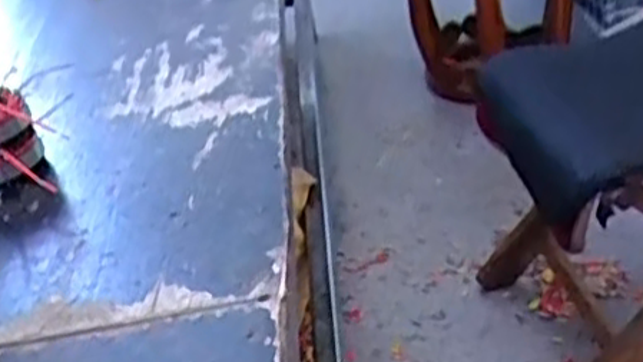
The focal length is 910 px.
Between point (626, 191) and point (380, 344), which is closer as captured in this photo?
point (626, 191)

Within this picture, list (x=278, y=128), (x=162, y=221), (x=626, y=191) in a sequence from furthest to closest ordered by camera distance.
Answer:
1. (x=626, y=191)
2. (x=278, y=128)
3. (x=162, y=221)

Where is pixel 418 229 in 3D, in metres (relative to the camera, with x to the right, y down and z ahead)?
(0.164, 0.082, 1.531)

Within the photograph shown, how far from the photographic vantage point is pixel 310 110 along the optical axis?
1.741 metres

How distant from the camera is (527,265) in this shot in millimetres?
1338

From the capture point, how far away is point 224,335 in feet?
1.845

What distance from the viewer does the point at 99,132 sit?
868 millimetres

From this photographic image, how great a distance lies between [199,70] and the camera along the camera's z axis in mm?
945

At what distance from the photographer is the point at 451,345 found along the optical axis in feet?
4.193

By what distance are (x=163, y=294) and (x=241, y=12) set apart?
1.751 feet

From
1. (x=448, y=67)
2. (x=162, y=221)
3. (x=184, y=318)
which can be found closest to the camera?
(x=184, y=318)

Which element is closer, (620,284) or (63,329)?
(63,329)

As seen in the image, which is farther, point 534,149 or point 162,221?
point 534,149

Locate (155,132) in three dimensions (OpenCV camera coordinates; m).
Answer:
(-0.156, -0.046, 0.853)

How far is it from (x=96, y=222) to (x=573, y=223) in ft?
1.853

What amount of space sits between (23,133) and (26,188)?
52mm

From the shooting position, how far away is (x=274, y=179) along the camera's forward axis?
722mm

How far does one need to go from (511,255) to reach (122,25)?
646mm

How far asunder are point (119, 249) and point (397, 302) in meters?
0.763

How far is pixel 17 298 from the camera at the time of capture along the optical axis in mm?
645

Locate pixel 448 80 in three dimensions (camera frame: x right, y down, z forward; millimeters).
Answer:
(269, -211, 1924)

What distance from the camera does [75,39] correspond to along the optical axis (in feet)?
4.246

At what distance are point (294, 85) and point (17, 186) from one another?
111.6 centimetres
